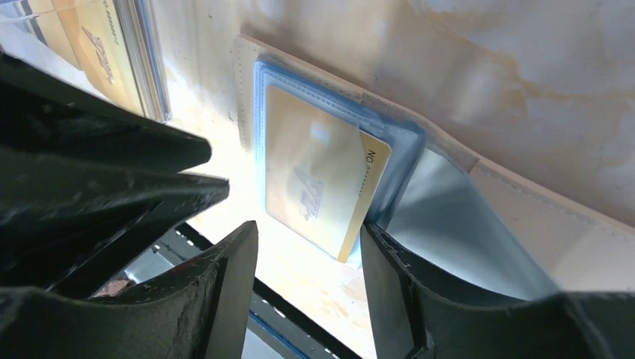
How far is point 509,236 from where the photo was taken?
0.112 meters

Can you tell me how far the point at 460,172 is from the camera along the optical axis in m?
0.108

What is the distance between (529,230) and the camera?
10.8cm

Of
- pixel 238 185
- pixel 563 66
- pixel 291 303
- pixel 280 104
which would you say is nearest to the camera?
pixel 563 66

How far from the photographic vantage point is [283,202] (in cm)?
17.0

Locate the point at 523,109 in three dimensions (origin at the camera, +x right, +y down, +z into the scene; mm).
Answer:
(57, -20, 89)

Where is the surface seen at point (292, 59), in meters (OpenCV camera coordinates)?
(-0.010, -0.046, 0.122)

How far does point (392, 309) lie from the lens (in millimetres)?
89

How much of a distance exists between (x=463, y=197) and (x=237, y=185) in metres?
0.145

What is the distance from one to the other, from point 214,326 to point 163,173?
2.41 inches

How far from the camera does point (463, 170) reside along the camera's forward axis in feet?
0.351

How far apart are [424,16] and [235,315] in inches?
4.18

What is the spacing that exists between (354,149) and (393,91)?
0.082ft

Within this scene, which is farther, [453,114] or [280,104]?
[280,104]

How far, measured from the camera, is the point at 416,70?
0.100 meters

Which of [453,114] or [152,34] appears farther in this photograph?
[152,34]

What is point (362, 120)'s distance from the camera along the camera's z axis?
110 mm
